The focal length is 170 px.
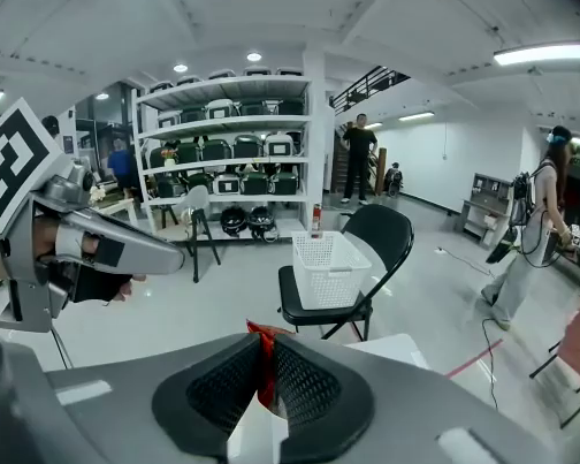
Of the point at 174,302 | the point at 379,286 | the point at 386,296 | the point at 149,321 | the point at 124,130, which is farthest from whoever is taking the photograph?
the point at 124,130

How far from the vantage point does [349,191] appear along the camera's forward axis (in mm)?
3309

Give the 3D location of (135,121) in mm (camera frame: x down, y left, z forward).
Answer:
(-1254, 1617, 1295)

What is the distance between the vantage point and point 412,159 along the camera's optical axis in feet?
14.86

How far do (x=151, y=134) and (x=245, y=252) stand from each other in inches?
66.58

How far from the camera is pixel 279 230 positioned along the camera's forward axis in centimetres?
207.7

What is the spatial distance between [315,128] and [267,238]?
58.07 inches

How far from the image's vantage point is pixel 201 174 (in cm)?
185.6

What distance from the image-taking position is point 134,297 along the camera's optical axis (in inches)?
42.42

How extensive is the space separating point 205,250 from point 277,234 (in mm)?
884

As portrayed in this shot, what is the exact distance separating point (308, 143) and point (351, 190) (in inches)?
62.78

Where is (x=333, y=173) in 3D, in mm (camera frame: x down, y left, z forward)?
(-1498, -1113, 4371)

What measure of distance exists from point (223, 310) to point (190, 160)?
163.1cm

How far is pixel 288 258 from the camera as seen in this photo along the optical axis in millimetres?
1840

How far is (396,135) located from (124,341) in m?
7.36

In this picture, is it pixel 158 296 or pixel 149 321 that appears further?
pixel 158 296

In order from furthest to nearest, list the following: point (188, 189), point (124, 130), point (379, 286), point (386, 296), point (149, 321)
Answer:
point (124, 130), point (188, 189), point (386, 296), point (149, 321), point (379, 286)

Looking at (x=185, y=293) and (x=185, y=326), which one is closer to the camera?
(x=185, y=326)

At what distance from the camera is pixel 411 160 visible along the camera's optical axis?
4.57m

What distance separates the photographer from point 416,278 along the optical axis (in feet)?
5.16

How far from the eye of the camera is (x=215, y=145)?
170.6 cm

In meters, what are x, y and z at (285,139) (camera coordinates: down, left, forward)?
(-0.982, 0.027, 1.763)
